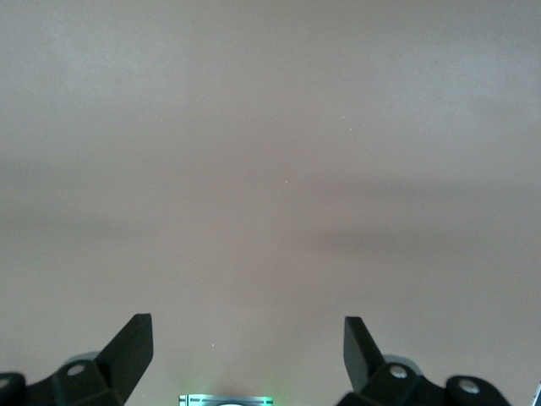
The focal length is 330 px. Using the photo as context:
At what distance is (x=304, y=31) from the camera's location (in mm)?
482

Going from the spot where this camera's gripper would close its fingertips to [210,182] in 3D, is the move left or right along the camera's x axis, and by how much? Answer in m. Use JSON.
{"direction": "left", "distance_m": 0.092}

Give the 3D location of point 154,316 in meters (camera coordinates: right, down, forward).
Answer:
(-0.224, 0.213, 0.616)

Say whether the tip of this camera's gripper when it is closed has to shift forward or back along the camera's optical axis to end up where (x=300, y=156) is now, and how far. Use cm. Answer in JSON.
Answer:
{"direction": "forward", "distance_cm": 37.2}

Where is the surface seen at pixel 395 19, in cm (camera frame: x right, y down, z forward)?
(18.1, -27.4, 48.0)

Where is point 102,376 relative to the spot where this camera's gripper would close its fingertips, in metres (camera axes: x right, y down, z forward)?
(-0.048, 0.000, -0.052)

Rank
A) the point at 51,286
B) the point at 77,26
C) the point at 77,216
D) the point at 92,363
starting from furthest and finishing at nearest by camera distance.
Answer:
the point at 51,286 → the point at 77,216 → the point at 77,26 → the point at 92,363

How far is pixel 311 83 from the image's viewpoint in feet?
1.651

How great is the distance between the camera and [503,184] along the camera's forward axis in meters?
0.557

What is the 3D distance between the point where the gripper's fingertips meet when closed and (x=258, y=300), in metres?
0.464

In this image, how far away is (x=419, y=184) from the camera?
55.5cm

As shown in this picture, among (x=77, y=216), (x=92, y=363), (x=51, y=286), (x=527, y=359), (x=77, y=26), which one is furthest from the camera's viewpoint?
(x=527, y=359)

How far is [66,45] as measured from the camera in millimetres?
477

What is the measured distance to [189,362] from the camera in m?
0.650

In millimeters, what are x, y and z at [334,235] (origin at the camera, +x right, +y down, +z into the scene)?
(109, 55, 577)

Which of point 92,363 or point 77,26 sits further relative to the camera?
point 77,26

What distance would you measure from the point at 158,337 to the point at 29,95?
1.541 feet

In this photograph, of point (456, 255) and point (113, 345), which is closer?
point (113, 345)

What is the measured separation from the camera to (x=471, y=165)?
0.547 metres

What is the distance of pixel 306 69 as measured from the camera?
1.631 ft

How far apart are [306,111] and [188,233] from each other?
286mm

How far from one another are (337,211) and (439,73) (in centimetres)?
26.9

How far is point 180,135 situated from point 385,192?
0.353m

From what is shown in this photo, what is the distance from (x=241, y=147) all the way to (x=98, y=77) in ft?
0.783

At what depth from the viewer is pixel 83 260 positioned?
22.75 inches

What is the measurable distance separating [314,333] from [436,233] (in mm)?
296
